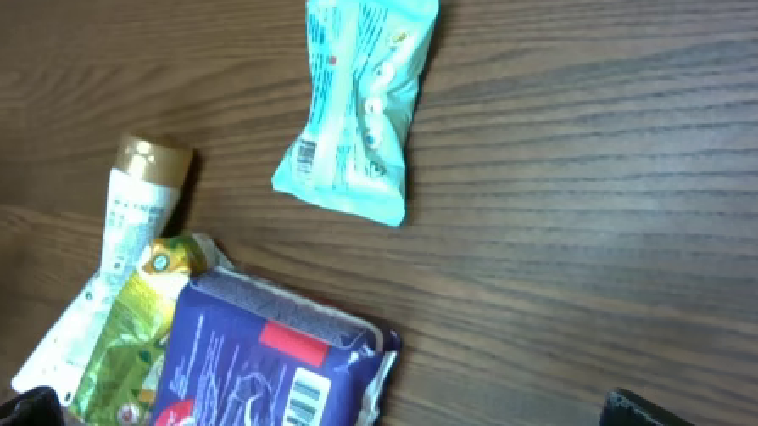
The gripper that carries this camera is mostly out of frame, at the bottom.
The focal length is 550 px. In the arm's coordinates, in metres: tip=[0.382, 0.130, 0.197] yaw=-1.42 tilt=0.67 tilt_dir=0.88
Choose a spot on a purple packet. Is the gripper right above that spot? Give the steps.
Purple packet: at (277, 364)
Spot straight below the gripper: (521, 307)
Error right in the image ≈ -0.110 m
Error up in the image ≈ -0.030 m
Image right, in the arm's axes = (cos(yaw), sin(yaw)) = (cos(-1.42), sin(-1.42)) = (0.150, -0.989)
Image up, in the arm's axes = (-sin(yaw), cos(yaw)) = (0.989, 0.150)
Move = error right × image right + error up × image up = -0.110 × (0.150, -0.989) + (-0.030) × (0.989, 0.150) = (-0.046, 0.104) m
Goal = tip + move = (0.382, 0.130) + (-0.046, 0.104) = (0.336, 0.234) m
Length of the move = √((-0.046)² + 0.104²) = 0.114 m
Lined up (within 0.02 m)? 0.114 ≥ 0.02, so no
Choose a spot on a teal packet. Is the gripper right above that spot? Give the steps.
Teal packet: at (372, 17)
Spot straight below the gripper: (521, 307)
Error right in the image ≈ -0.068 m
Error up in the image ≈ 0.150 m
Image right, in the arm's axes = (cos(yaw), sin(yaw)) = (cos(-1.42), sin(-1.42)) = (0.150, -0.989)
Image up, in the arm's axes = (-sin(yaw), cos(yaw)) = (0.989, 0.150)
Move = error right × image right + error up × image up = -0.068 × (0.150, -0.989) + 0.150 × (0.989, 0.150) = (0.138, 0.090) m
Goal = tip + move = (0.382, 0.130) + (0.138, 0.090) = (0.520, 0.220) m
Length of the move = √(0.138² + 0.090²) = 0.165 m
Lined up (within 0.02 m)? 0.165 ≥ 0.02, so no
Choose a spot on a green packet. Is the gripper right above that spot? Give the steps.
Green packet: at (116, 394)
Spot straight below the gripper: (521, 307)
Error right in the image ≈ -0.236 m
Error up in the image ≈ -0.063 m
Image right, in the arm's axes = (cos(yaw), sin(yaw)) = (cos(-1.42), sin(-1.42)) = (0.150, -0.989)
Image up, in the arm's axes = (-sin(yaw), cos(yaw)) = (0.989, 0.150)
Move = error right × image right + error up × image up = -0.236 × (0.150, -0.989) + (-0.063) × (0.989, 0.150) = (-0.098, 0.224) m
Goal = tip + move = (0.382, 0.130) + (-0.098, 0.224) = (0.284, 0.354) m
Length of the move = √((-0.098)² + 0.224²) = 0.244 m
Lined up (within 0.02 m)? 0.244 ≥ 0.02, so no
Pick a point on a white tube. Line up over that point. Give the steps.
White tube: at (150, 170)
Spot straight below the gripper: (521, 307)
Error right in the image ≈ -0.220 m
Error up in the image ≈ 0.078 m
Image right, in the arm's axes = (cos(yaw), sin(yaw)) = (cos(-1.42), sin(-1.42)) = (0.150, -0.989)
Image up, in the arm's axes = (-sin(yaw), cos(yaw)) = (0.989, 0.150)
Move = error right × image right + error up × image up = -0.220 × (0.150, -0.989) + 0.078 × (0.989, 0.150) = (0.044, 0.229) m
Goal = tip + move = (0.382, 0.130) + (0.044, 0.229) = (0.426, 0.359) m
Length of the move = √(0.044² + 0.229²) = 0.233 m
Lined up to begin with (within 0.02 m)? 0.233 ≥ 0.02, so no
